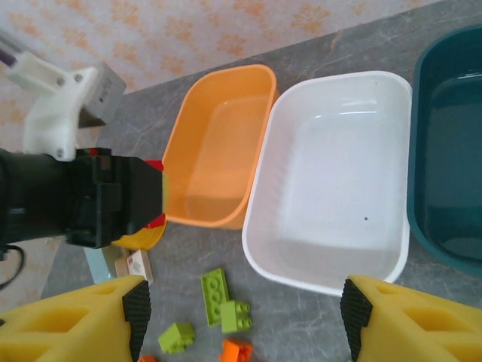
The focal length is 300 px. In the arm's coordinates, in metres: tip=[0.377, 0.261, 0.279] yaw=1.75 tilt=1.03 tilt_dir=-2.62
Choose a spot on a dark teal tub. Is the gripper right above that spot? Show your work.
Dark teal tub: pixel (452, 128)
Going straight down, the gripper lands at: (371, 319)
Gap right in the picture ≈ 0.123 m
Gap up in the picture ≈ 0.188 m
Picture right, in the arm's axes = (cos(yaw), sin(yaw)) = (cos(1.75), sin(1.75)) = (-0.178, 0.984)
Picture up, in the arm's axes = (-sin(yaw), cos(yaw)) = (-0.984, -0.178)
Move = gap right × picture right + gap up × picture up = 0.123 × (-0.178, 0.984) + 0.188 × (-0.984, -0.178) = (-0.207, 0.088) m
Goal = tip + move = (0.377, 0.261) + (-0.207, 0.088) = (0.170, 0.349) m
Length of the move = √((-0.207)² + 0.088²) = 0.225 m
Lined up (within 0.02 m)? 0.225 ≥ 0.02, so no
